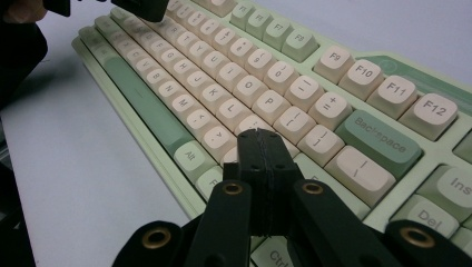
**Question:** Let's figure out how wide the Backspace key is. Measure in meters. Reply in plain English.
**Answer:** Something like 0.017 m.

